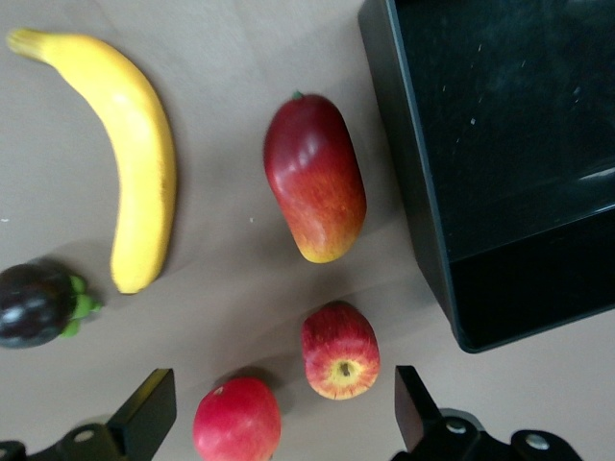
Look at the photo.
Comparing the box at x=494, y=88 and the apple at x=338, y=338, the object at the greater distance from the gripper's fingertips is the box.
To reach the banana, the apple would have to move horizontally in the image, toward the left.
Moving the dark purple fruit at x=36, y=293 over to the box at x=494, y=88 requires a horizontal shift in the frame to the right.
